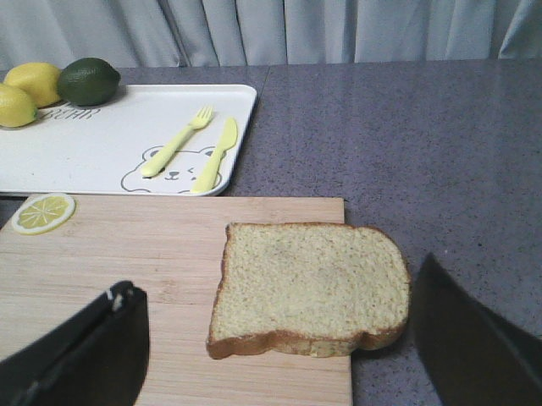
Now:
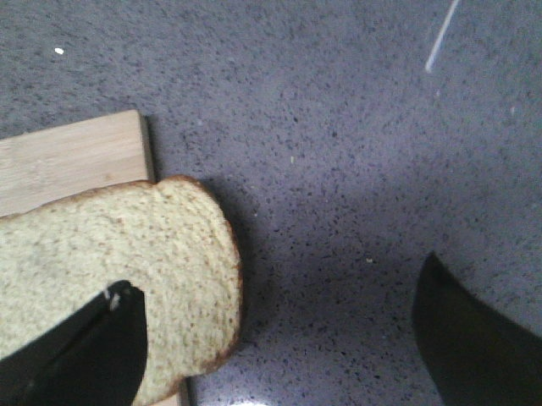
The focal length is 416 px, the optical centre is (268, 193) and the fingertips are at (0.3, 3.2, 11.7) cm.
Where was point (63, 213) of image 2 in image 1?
[297, 229]
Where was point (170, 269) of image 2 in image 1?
[362, 272]
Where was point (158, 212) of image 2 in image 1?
[357, 242]
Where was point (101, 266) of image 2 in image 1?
[316, 259]
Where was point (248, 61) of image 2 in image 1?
[416, 193]
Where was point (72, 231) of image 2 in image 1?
[301, 239]
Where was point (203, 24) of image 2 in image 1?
[387, 171]
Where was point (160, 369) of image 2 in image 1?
[348, 323]
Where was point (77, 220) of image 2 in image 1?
[305, 234]
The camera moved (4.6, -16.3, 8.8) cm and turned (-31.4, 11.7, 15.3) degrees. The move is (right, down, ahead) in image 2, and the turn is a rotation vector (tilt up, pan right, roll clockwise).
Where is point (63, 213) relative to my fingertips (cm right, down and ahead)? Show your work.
In image 1: (297, 229)
Lens distortion: small
With the camera's turn undone = (297, 229) rotated by (31.4, -11.7, -15.3) degrees = (185, -10)
Parallax in y = -10 - 213 = -223 px
Pixels from centre = -10 - 193 = -203 px
Depth = (focal length · move down - pixels from centre · move ahead) / parallax = (416 · (-16.3) - (-203) · 8.8) / (-223) = (-6780.8 - (-1786.4)) / (-223) = -4994.4 / (-223) = 22.4 cm
Right of the camera = (x - centre x) · depth / focal length = (63 - 268) · 22.4 / 416 = -11.0 cm
Down from the camera = (y - centre y) · depth / focal length = (213 - 193) · 22.4 / 416 = 1.1 cm
From the fingertips = (right, down, depth) - fingertips = (-11.0, 1.1, 22.4) - (0.3, 3.2, 11.7) = (-11.3, -2.1, 10.7) cm
Would closing now pinch that exact spot? no
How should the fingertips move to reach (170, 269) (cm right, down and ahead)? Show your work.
In image 1: (362, 272)
Lens distortion: small
With the camera's turn undone = (362, 272) rotated by (31.4, -11.7, -15.3) degrees = (263, 21)
Parallax in y = 21 - 269 = -248 px
Pixels from centre = 21 - 193 = -172 px
Depth = (focal length · move down - pixels from centre · move ahead) / parallax = (416 · (-16.3) - (-172) · 8.8) / (-248) = (-6780.8 - (-1513.6)) / (-248) = -5267.2 / (-248) = 21.2 cm
Right of the camera = (x - centre x) · depth / focal length = (170 - 268) · 21.2 / 416 = -5.0 cm
Down from the camera = (y - centre y) · depth / focal length = (269 - 193) · 21.2 / 416 = 3.9 cm
From the fingertips = (right, down, depth) - fingertips = (-5.0, 3.9, 21.2) - (0.3, 3.2, 11.7) = (-5.3, 0.7, 9.5) cm
Would closing now pinch that exact spot? no
